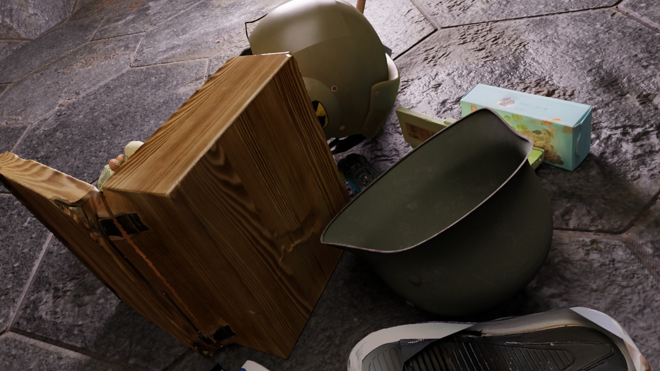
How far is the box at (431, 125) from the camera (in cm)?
66.3
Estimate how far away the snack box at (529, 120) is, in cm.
66.7
